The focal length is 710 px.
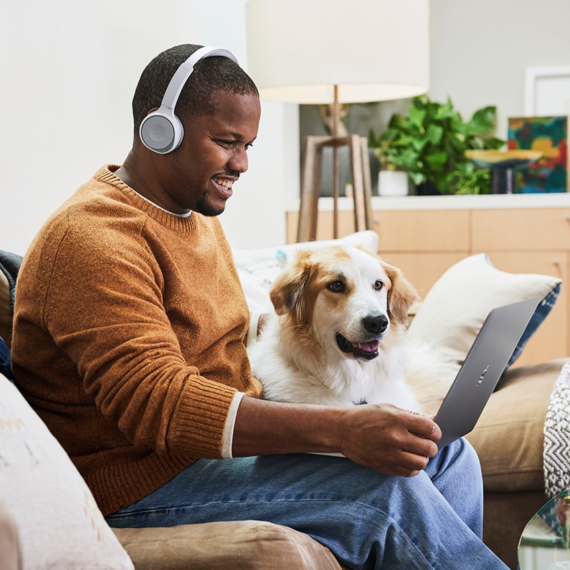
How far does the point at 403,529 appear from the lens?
3.46ft

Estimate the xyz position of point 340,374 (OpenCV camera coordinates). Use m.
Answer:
(0.11, 0.18, 1.46)

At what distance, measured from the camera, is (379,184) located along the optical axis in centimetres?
450

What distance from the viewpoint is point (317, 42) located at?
246 centimetres

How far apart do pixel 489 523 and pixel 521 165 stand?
9.65 feet

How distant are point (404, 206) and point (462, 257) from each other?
1.48 ft

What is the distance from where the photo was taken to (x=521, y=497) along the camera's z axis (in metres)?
1.60

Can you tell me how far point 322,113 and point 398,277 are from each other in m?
3.22

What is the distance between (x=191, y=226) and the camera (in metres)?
1.28

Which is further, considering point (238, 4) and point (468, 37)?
point (468, 37)

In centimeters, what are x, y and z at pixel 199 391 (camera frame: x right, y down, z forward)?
(-12, 15, 100)

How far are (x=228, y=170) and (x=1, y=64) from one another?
0.70m

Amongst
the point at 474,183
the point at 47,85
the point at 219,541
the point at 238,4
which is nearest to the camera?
the point at 219,541

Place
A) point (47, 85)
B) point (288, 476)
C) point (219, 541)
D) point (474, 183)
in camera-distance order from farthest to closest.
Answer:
1. point (474, 183)
2. point (47, 85)
3. point (288, 476)
4. point (219, 541)

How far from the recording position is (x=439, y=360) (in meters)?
2.05

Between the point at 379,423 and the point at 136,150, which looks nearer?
the point at 379,423

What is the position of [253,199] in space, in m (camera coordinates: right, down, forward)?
(-0.15, -0.40, 3.30)

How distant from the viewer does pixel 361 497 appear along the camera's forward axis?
1.07 meters

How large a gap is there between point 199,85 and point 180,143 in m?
0.10

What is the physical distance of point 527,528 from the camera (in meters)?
1.13

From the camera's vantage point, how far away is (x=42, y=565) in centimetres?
64

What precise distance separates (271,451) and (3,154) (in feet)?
3.30
